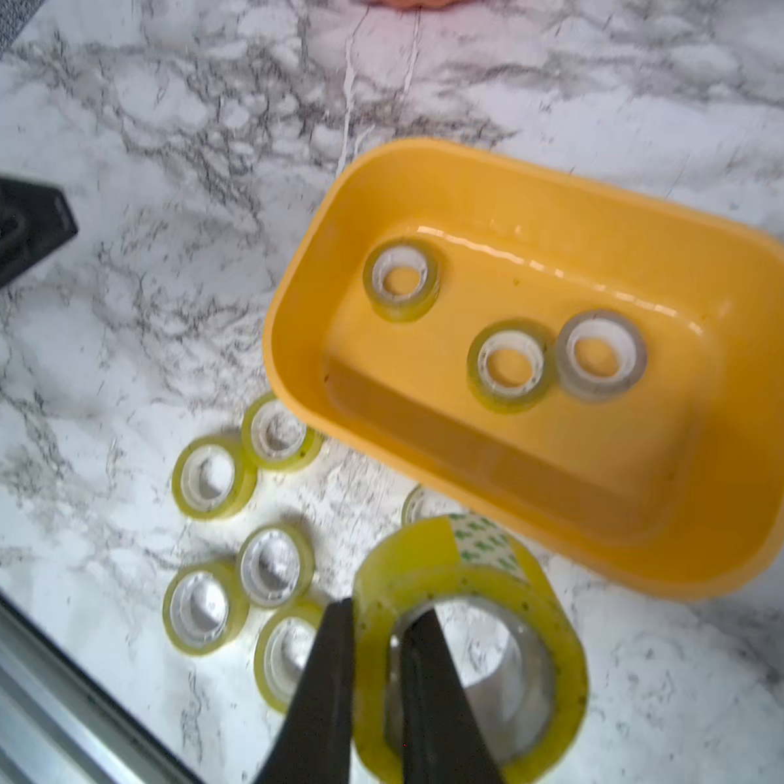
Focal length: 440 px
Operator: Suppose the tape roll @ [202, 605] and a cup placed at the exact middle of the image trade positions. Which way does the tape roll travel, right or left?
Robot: right
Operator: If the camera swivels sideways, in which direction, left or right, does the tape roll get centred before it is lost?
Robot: left
